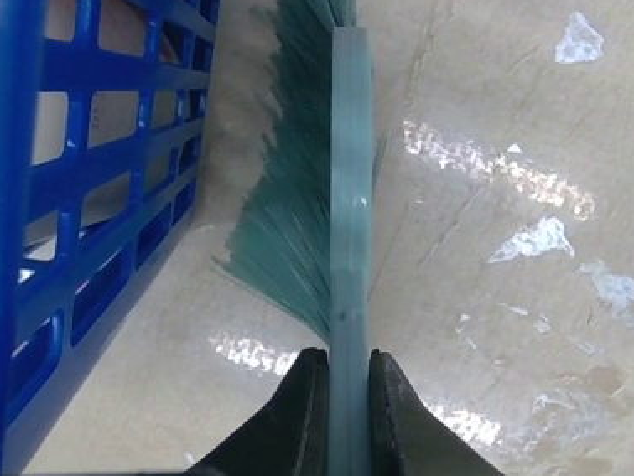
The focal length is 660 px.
Can you tell how far the spot at pixel x=104, y=419 is from the camera?
(A) 6 inches
(B) 10 inches
(C) 4 inches
(B) 10 inches
What's the depth to the spot at pixel x=602, y=9?
(A) 9 inches
(B) 6 inches
(C) 13 inches
(A) 9 inches
Quick one: depth of the spot at pixel x=597, y=225?
(A) 9 inches
(B) 32 inches
(C) 17 inches
(D) 60 inches
(A) 9 inches
Please tell me the depth of the spot at pixel x=254, y=331 as seen from the camera.
(A) 30 inches
(B) 17 inches
(C) 10 inches
(C) 10 inches
What's the camera's distance to the spot at pixel x=515, y=366?
(A) 21 inches
(B) 10 inches
(B) 10 inches
What's the length of the vector from the spot at pixel x=597, y=225 to the spot at pixel x=602, y=9?
(A) 2 inches
(B) 3 inches
(C) 6 inches
(B) 3 inches
What's the camera depth reading for the spot at pixel x=371, y=25?
(A) 9 inches
(B) 5 inches
(C) 17 inches
(D) 34 inches
(A) 9 inches
